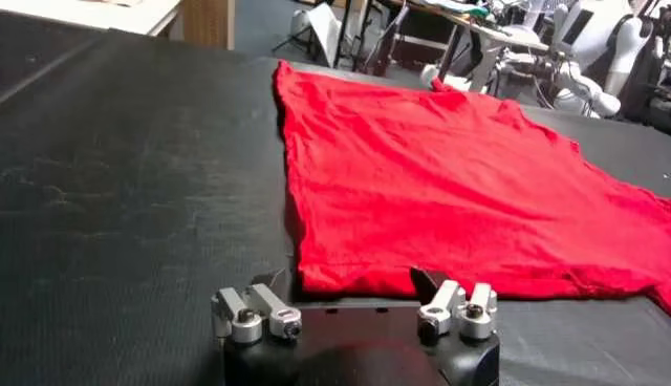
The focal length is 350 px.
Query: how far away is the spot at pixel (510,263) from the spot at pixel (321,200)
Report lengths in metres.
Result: 0.173
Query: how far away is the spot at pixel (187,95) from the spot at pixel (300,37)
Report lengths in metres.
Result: 3.551
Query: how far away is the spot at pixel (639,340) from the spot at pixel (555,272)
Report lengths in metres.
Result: 0.073
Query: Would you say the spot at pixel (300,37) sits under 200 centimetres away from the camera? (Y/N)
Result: N
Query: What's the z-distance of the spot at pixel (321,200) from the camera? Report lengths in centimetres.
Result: 30.9
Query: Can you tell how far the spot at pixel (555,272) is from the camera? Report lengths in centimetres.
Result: 28.9
